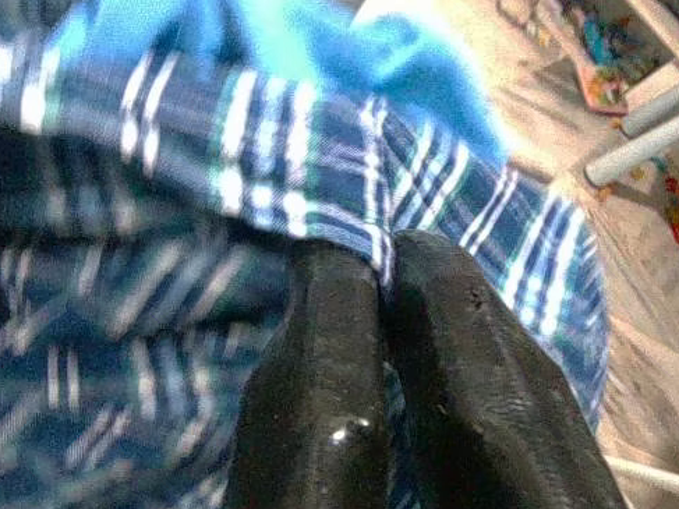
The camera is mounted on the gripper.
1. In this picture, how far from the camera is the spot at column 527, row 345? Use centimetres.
The spot at column 527, row 345 sits about 6.7 centimetres away.
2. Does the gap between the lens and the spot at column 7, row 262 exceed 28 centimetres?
No.
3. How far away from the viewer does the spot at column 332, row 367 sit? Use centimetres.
Its depth is about 6.2 centimetres.
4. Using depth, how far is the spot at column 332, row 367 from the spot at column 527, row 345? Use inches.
It's about 0.9 inches.
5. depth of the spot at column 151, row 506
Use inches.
4.7 inches or so.
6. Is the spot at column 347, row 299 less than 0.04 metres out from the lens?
No.
